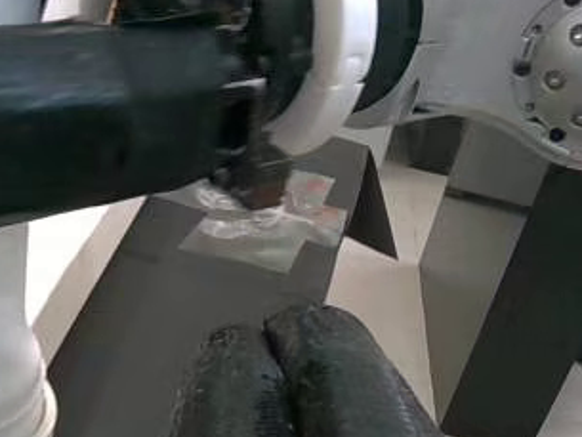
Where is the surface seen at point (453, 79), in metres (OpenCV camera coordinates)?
(0.042, -0.036, 0.213)

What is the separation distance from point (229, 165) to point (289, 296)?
0.287 metres

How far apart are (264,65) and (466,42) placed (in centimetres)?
7.4

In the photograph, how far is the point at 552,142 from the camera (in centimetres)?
22.2

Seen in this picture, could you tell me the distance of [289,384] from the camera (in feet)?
0.255

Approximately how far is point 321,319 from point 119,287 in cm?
31.9

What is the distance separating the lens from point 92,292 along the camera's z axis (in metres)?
0.379

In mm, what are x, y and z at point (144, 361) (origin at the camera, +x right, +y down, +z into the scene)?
(-65, 63, 336)

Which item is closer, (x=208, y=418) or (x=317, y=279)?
(x=208, y=418)

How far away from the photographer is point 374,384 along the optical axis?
0.246ft

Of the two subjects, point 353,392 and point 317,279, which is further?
point 317,279

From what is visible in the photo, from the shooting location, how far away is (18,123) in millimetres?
97

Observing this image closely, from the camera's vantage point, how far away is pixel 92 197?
0.378ft

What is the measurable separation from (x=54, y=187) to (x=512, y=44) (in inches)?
5.50

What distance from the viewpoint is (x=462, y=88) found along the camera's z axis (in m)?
0.215

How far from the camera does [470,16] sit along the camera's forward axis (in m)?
0.202

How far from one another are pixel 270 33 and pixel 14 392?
12.8 centimetres

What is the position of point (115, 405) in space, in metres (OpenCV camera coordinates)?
(-0.070, 0.075, 0.303)

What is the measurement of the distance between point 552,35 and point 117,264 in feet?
0.897

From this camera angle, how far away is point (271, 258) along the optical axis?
0.466m
